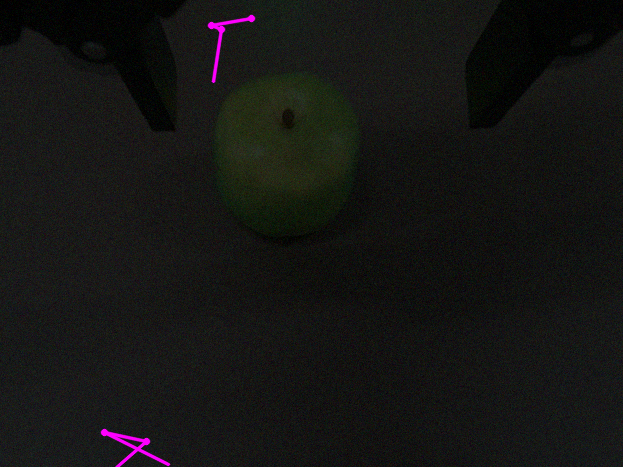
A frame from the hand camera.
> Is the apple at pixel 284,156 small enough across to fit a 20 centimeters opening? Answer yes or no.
Yes.
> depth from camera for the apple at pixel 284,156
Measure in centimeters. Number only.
23.4
